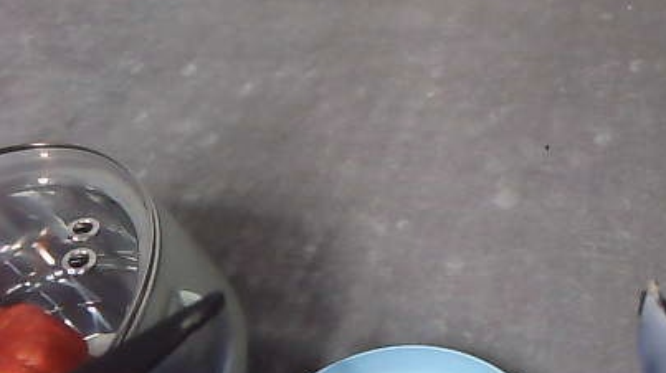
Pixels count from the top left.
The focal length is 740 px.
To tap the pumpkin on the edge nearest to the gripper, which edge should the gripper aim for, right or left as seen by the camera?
Right

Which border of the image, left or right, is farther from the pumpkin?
Right

